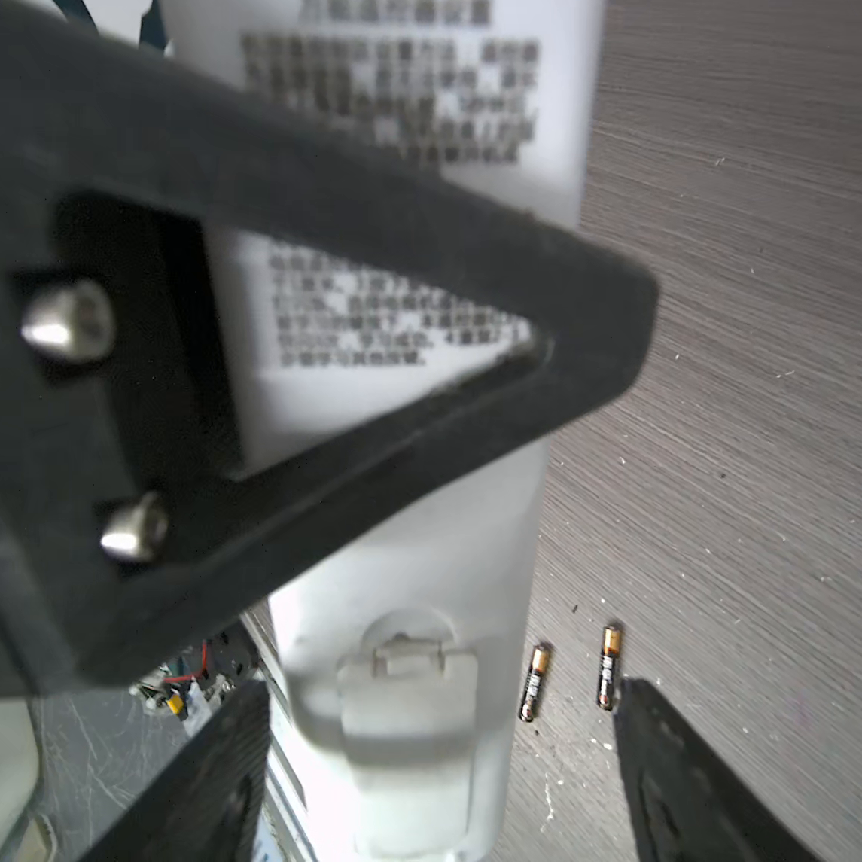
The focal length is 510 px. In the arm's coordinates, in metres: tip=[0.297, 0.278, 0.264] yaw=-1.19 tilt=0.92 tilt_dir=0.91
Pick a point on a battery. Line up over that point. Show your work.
Battery: at (541, 650)
Where the gripper would land: (442, 704)
Gap right in the picture ≈ -0.086 m (as if seen from straight overhead; perspective puts the point's pixel right of the landing spot)
Gap up in the picture ≈ -0.024 m (as if seen from straight overhead; perspective puts the point's pixel above the landing spot)
Picture right, in the arm's axes = (cos(yaw), sin(yaw)) = (cos(-1.19), sin(-1.19)) = (0.372, -0.928)
Picture up, in the arm's axes = (-sin(yaw), cos(yaw)) = (0.928, 0.372)
Move = gap right * picture right + gap up * picture up = -0.086 * (0.372, -0.928) + (-0.024) * (0.928, 0.372) = (-0.054, 0.071) m
Target = tip + move = (0.297, 0.278) + (-0.054, 0.071) = (0.243, 0.349) m
Length of the move = sqrt((-0.054)^2 + 0.071^2) = 0.089 m
Lined up before moving (within 0.02 m)? 0.089 >= 0.02, so no
